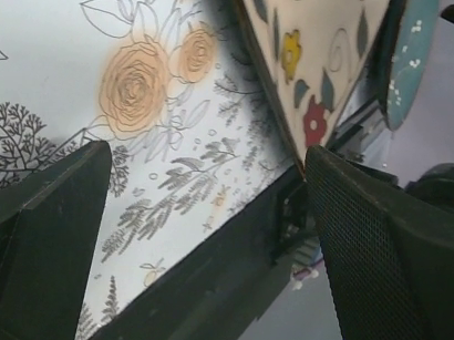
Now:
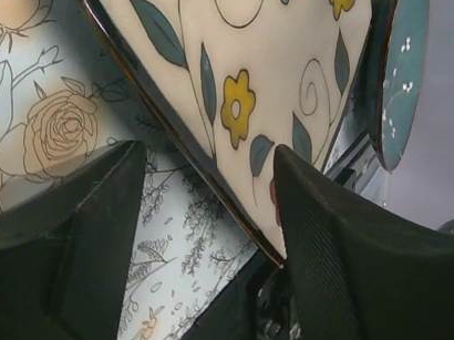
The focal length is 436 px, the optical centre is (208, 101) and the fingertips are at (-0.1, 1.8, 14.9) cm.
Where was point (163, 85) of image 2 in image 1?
[257, 33]
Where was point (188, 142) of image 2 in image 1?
[265, 72]
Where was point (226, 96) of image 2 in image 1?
[284, 46]
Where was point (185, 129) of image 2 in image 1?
[264, 63]
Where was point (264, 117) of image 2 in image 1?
[304, 67]
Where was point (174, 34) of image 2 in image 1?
[263, 1]
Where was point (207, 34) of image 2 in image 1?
[279, 3]
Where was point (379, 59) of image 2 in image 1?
[392, 36]
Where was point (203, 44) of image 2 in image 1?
[275, 9]
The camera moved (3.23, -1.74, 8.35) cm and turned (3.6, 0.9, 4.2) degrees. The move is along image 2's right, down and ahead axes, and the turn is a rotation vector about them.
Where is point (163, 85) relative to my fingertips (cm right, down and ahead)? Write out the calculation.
In image 1: (257, 33)
Lens distortion: small
Without the rotation = (257, 33) rotated by (-3.6, -0.9, -4.2) degrees = (246, 58)
Disparity in x = 246 − 163 = 83 px
Pixels from centre = 246 − 208 = 38 px
Depth = (focal length × move right − pixels from centre × move ahead) / disparity = (436 × 3.23 − 38 × 8.35) / 83 = (1408.28 − 317.3) / 83 = 1090.98 / 83 = 13.1 cm
Right of the camera = (x − centre x) × depth / focal length = (163 − 208) × 13.1 / 436 = -1.4 cm
Down from the camera = (y − centre y) × depth / focal length = (85 − 101) × 13.1 / 436 = -0.5 cm
From the fingertips = (right, down, depth) − fingertips = (-1.4, -0.5, 13.1) − (-0.1, 1.8, 14.9) = (-1.3, -2.3, -1.8) cm
Is that point where the fingertips would close? no
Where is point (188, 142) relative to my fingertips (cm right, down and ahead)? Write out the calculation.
In image 1: (265, 72)
Lens distortion: small
Without the rotation = (265, 72) rotated by (-3.6, -0.9, -4.2) degrees = (257, 96)
Disparity in x = 257 − 188 = 69 px
Pixels from centre = 257 − 208 = 49 px
Depth = (focal length × move right − pixels from centre × move ahead) / disparity = (436 × 3.23 − 49 × 8.35) / 69 = (1408.28 − 409.15) / 69 = 999.13 / 69 = 14.5 cm
Right of the camera = (x − centre x) × depth / focal length = (188 − 208) × 14.5 / 436 = -0.7 cm
Down from the camera = (y − centre y) × depth / focal length = (142 − 101) × 14.5 / 436 = 1.4 cm
From the fingertips = (right, down, depth) − fingertips = (-0.7, 1.4, 14.5) − (-0.1, 1.8, 14.9) = (-0.6, -0.4, -0.4) cm
Is that point where the fingertips would close? yes
